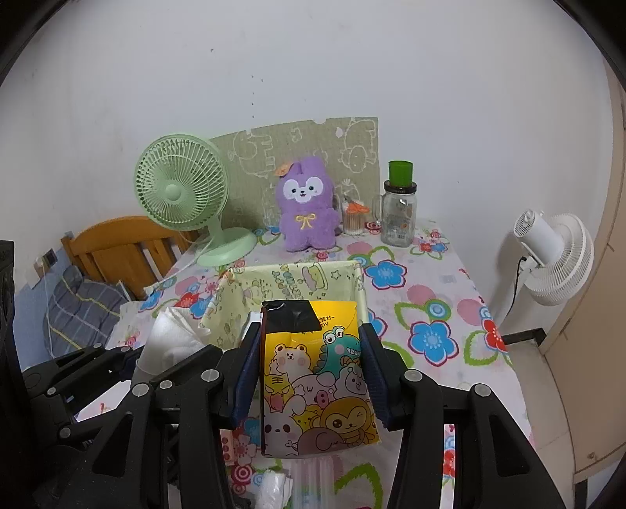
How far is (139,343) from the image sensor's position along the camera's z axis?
1.187 feet

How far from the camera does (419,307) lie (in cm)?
36.8

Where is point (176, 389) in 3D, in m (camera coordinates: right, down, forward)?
(-0.049, 0.044, 0.070)

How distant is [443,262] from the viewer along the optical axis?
1.489ft

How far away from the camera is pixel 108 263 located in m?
0.80

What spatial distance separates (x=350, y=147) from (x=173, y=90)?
0.52m

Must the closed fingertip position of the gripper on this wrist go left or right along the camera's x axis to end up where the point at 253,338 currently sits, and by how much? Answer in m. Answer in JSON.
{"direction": "left", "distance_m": 0.026}

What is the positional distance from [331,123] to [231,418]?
0.59 metres

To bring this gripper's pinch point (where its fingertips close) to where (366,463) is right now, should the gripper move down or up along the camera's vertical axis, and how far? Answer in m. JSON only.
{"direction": "down", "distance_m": 0.175}

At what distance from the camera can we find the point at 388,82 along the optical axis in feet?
1.38

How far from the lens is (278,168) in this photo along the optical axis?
1.826 feet

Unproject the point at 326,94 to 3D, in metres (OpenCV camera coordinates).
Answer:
(0.035, -0.407, 0.459)

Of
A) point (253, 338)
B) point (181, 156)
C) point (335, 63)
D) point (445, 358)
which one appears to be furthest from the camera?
point (335, 63)

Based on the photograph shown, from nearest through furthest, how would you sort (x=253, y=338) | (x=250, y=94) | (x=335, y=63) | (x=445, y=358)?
(x=253, y=338), (x=445, y=358), (x=335, y=63), (x=250, y=94)

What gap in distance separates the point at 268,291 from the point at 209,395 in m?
0.30

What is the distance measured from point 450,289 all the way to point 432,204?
0.992 ft

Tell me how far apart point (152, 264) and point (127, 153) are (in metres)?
0.44

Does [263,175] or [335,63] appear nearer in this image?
[335,63]

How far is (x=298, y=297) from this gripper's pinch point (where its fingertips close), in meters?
0.24

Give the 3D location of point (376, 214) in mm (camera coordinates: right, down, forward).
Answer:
(177, -145, 622)

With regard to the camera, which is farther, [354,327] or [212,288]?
[212,288]

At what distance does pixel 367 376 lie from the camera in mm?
90

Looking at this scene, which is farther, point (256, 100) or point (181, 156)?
point (256, 100)

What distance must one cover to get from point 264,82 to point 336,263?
0.48m

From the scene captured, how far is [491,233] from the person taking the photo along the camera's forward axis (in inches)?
23.79

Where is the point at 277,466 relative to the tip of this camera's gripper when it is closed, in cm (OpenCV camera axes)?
(-3.9, 18.5, 7.1)

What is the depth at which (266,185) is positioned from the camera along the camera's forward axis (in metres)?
0.61
